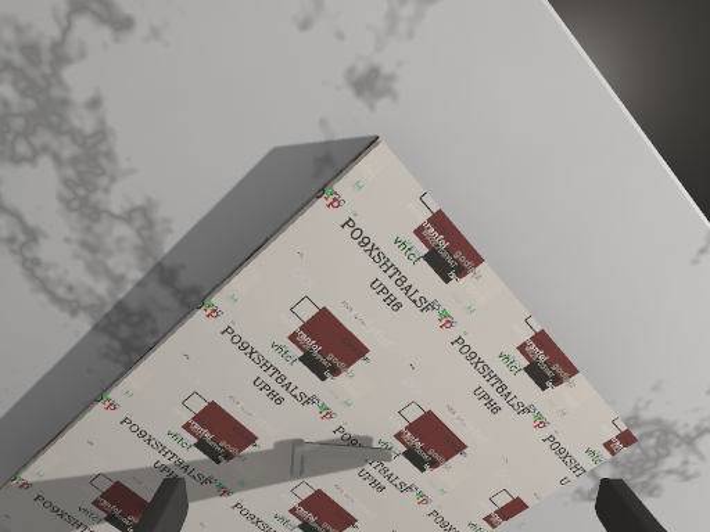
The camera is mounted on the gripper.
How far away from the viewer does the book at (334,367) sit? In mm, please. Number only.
139
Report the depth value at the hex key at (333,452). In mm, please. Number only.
146
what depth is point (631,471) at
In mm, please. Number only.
175
